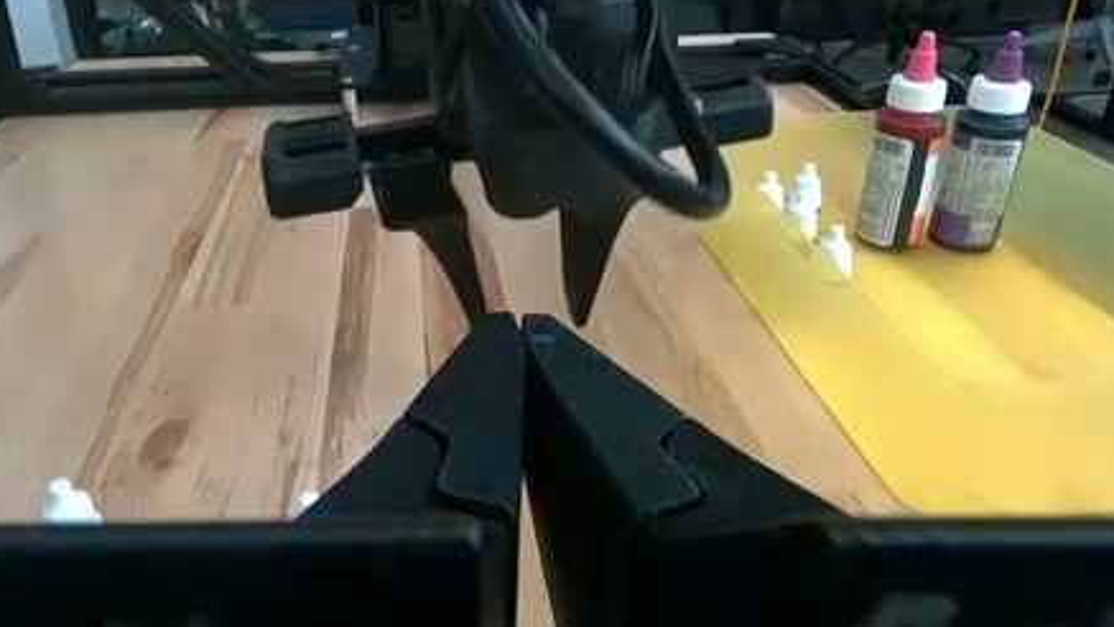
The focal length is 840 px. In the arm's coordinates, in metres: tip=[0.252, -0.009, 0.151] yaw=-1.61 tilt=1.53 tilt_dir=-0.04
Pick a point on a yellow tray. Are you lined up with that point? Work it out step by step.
Yellow tray: at (1008, 414)
Where the gripper would land if lowered vertically: below the picture
Gap right in the picture ≈ 0.169 m
Gap up in the picture ≈ 0.130 m
Picture right, in the arm's axes = (cos(yaw), sin(yaw)) = (cos(-1.61), sin(-1.61)) = (-0.039, -0.999)
Picture up, in the arm's axes = (-sin(yaw), cos(yaw)) = (0.999, -0.039)
Move = gap right * picture right + gap up * picture up = 0.169 * (-0.039, -0.999) + 0.130 * (0.999, -0.039) = (0.123, -0.174) m
Target = tip + move = (0.252, -0.009) + (0.123, -0.174) = (0.375, -0.183) m
Length of the move = sqrt(0.123^2 + (-0.174)^2) = 0.213 m
Lined up (within 0.02 m)? 0.213 >= 0.02, so no
